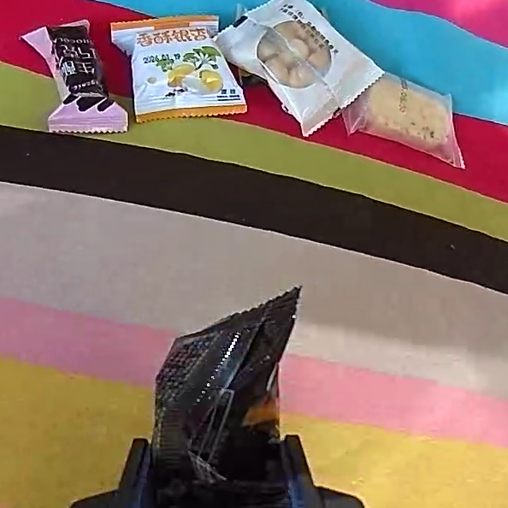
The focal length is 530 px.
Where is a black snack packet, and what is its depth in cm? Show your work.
Position in the image: (218, 471)
Opposite edges: (155, 409), (278, 414)
Span in pixels = √((278 − 155)² + (414 − 409)²) = 123 px
True span ≈ 2.6 cm
Depth = focal length × true span / span in pixels = 530 × 2.6 / 123 = 11.2 cm
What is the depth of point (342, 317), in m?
0.186
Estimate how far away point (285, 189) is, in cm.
23.3
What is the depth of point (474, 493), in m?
0.147
